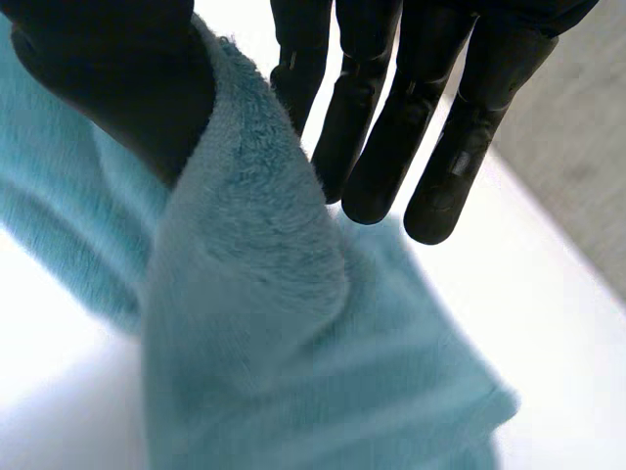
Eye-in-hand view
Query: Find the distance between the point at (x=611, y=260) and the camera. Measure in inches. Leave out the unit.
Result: 21.3
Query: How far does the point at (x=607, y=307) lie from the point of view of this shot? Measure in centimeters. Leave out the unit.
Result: 52.0
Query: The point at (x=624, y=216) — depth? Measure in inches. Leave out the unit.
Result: 20.4
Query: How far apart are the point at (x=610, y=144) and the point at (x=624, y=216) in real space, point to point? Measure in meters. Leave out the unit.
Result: 0.100
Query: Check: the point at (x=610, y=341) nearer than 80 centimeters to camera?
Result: Yes.
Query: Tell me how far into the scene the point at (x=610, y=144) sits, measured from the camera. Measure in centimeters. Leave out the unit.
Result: 51.3
